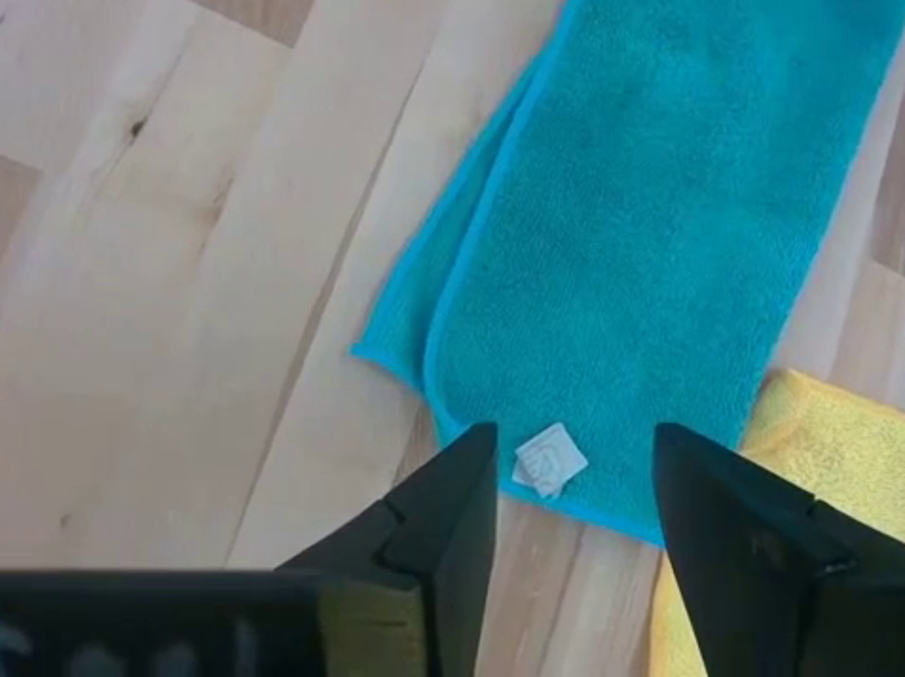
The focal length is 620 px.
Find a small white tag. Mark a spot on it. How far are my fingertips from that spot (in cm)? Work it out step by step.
Where the fingertips would meet: at (577, 444), depth ≈ 10.9 cm
Small white tag: at (553, 459), depth ≈ 23.3 cm
Ahead = object depth - fingertip depth = 23.3 - 10.9 = 12.4 cm
Right of the fingertips ≈ 0.3 cm
Down from the fingertips ≈ 2.7 cm
Total distance = √(ahead² + right² + down²) = √(12.4² + 0.3² + 2.7²) = 12.7 cm
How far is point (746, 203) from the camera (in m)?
0.27
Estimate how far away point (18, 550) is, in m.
0.19
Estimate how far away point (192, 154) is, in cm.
20.8
